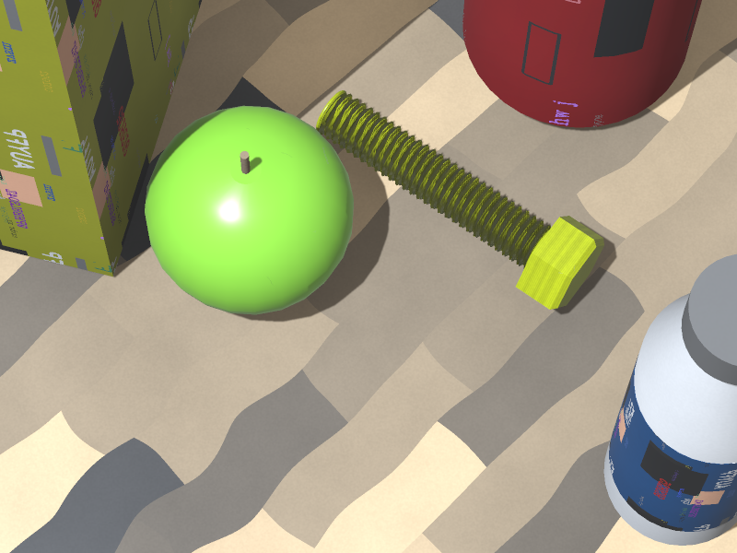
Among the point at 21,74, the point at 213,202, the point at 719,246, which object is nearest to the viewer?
the point at 21,74

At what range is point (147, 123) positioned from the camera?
2.344 feet

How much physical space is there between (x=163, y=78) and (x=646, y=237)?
156 mm

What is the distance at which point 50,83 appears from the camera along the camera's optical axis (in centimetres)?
60.0

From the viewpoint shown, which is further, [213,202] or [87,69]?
[213,202]

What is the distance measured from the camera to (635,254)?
2.376 ft

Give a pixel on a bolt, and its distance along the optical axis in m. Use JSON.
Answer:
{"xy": [468, 202], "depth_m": 0.710}

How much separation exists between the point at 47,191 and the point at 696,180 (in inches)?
8.04

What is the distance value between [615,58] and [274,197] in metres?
0.11

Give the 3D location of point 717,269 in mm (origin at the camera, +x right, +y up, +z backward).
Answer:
(86, 2, -578)

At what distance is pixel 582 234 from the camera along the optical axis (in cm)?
69.9

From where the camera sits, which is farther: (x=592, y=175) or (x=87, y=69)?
(x=592, y=175)

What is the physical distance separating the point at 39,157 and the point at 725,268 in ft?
0.63

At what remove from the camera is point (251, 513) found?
692mm

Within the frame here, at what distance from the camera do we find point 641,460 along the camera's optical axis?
0.64 metres

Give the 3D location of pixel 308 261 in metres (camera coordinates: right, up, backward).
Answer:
(-0.017, 0.004, -0.678)

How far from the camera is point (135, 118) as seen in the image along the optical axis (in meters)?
0.69

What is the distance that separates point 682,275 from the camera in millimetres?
722
